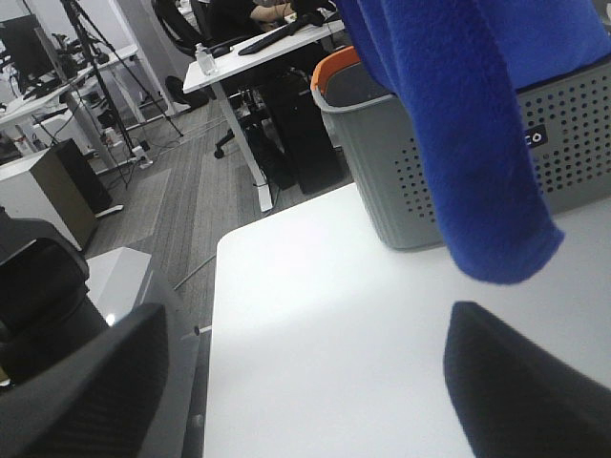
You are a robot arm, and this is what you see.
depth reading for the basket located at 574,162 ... 47.6 centimetres
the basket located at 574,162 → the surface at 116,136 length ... 392.8 centimetres
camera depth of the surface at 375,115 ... 45.7 centimetres
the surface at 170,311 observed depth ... 136.8 centimetres
